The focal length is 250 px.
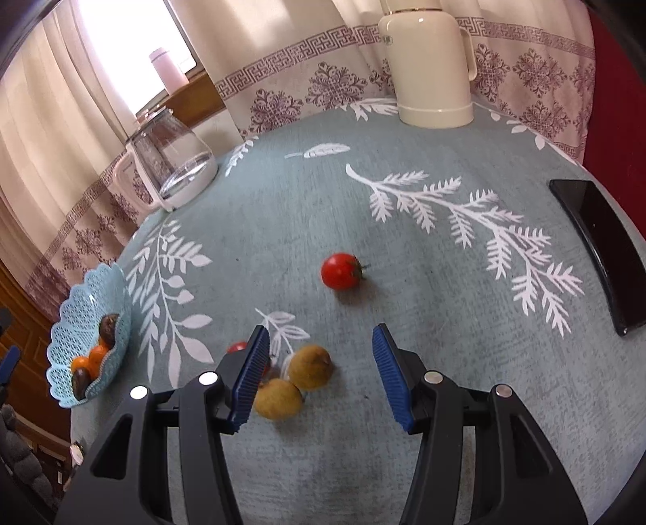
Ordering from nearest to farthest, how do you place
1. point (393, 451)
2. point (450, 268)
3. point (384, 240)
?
point (393, 451), point (450, 268), point (384, 240)

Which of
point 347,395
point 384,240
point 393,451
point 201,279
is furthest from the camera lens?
point 201,279

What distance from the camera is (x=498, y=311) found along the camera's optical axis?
12.6cm

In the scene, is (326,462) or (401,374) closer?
(401,374)

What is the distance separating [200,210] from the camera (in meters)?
0.357

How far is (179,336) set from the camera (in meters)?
0.208

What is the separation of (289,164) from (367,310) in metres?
0.256

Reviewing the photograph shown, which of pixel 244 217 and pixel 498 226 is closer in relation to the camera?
pixel 498 226

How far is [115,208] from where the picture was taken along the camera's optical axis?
599mm

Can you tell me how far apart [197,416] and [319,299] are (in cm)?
13.3

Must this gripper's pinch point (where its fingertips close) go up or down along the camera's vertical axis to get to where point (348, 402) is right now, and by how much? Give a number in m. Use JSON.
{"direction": "down", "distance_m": 0.043}

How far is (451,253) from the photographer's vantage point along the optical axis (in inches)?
6.43

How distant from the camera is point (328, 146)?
334mm

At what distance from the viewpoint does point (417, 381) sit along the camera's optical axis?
0.074 m

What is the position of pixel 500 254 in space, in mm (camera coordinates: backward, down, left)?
(-146, -8, -131)

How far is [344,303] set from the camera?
17.2 centimetres

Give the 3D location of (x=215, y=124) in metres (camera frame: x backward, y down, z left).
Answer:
(-0.543, -0.377, 0.281)

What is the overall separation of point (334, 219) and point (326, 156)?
0.131 meters

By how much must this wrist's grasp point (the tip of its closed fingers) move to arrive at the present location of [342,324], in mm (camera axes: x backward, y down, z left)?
(-33, 2, -14)

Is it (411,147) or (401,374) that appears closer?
(401,374)

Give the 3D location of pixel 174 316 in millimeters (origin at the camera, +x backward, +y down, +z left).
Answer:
(-228, 54, 156)

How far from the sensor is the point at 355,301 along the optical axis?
0.558ft

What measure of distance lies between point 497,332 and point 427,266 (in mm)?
69

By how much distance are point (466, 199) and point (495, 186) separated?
0.040 metres

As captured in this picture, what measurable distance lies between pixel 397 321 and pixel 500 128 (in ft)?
1.048

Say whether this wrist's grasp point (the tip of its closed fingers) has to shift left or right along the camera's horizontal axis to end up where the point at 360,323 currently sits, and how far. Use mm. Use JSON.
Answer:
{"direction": "right", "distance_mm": 25}

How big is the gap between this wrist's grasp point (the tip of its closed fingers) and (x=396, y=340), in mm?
47
